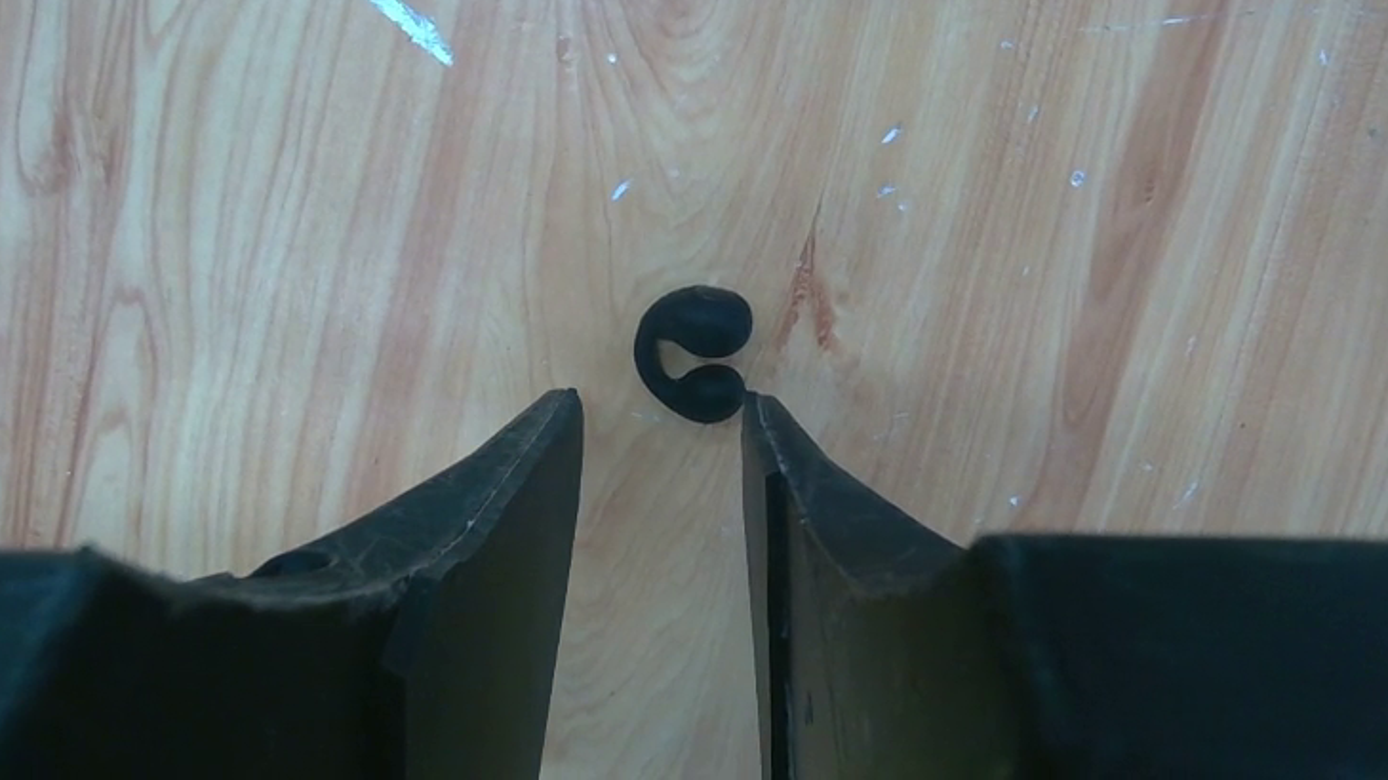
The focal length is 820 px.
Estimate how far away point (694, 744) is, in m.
0.18
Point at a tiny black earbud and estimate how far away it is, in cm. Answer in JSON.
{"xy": [697, 318], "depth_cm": 15.8}
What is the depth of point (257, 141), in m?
0.15
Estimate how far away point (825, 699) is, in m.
0.06
